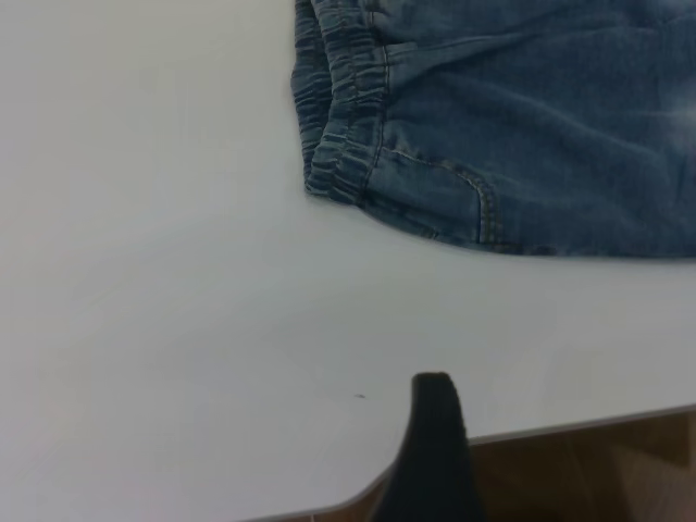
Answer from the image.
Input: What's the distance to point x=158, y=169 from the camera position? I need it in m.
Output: 0.452
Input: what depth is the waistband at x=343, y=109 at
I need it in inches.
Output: 17.0
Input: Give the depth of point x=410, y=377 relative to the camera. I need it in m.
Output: 0.397
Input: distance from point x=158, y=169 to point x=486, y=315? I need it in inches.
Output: 9.4
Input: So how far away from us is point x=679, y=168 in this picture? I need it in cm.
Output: 42.8
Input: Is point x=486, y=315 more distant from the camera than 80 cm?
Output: No
